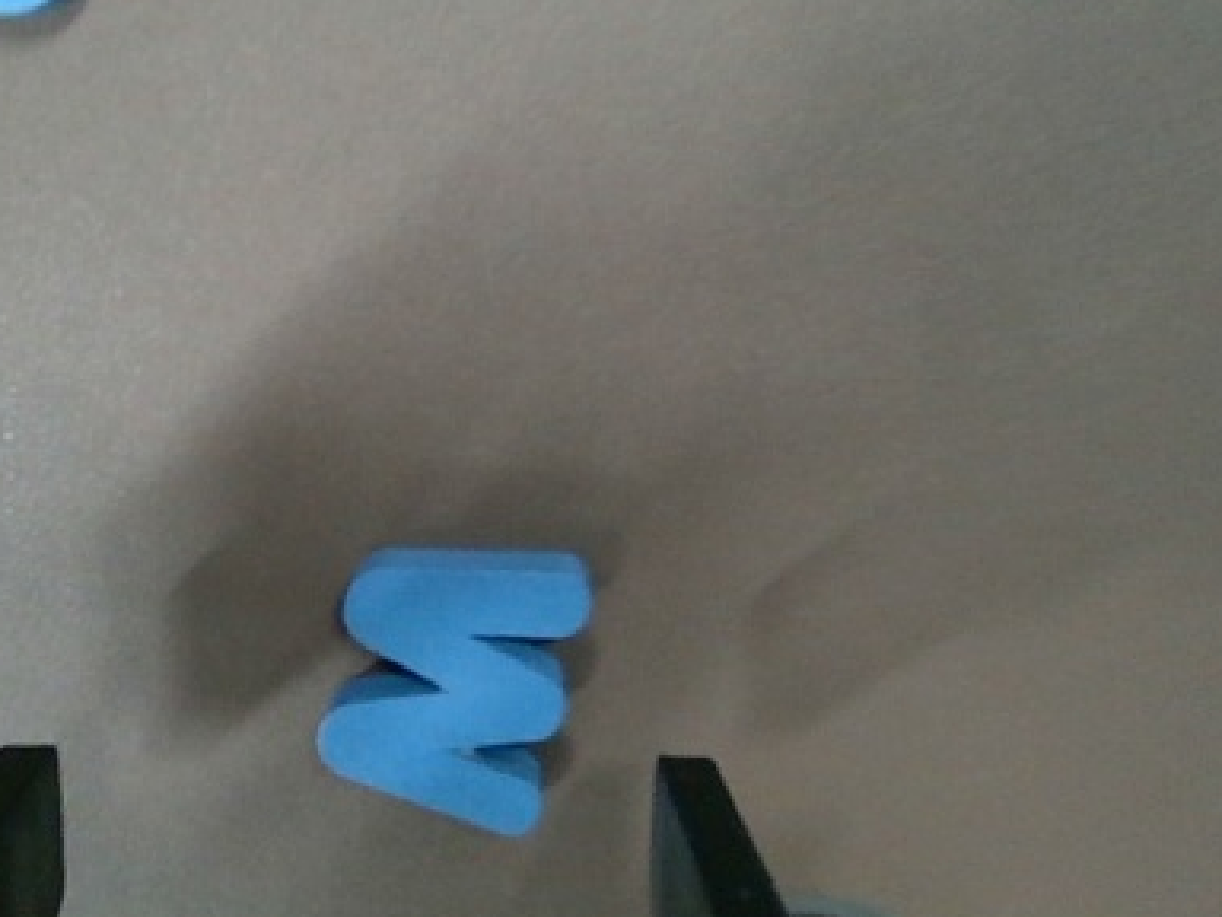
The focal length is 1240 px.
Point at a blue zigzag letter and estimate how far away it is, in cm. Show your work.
Position in the image: (440, 737)
Edge pixels: (420, 804), (479, 553)
Size in pixels = √((479 - 420)² + (804 - 553)²) = 258 px
Real size ≈ 3.6 cm
Distance = focal length × real size / size in pixels = 1240 × 3.6 / 258 = 17.3 cm
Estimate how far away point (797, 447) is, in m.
0.161
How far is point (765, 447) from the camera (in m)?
0.161
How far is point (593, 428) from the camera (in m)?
0.161
